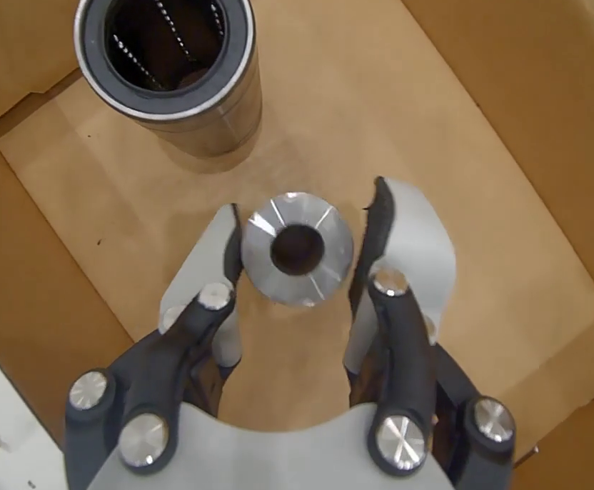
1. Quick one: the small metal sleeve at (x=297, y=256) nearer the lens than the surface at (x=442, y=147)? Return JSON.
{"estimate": true}
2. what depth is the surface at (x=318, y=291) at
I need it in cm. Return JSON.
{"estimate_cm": 11.3}
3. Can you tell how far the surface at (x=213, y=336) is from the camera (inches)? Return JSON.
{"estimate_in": 3.3}
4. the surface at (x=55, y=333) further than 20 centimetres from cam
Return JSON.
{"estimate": false}
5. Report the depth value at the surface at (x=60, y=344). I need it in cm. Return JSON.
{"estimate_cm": 12.4}
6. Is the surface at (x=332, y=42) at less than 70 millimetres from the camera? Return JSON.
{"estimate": false}
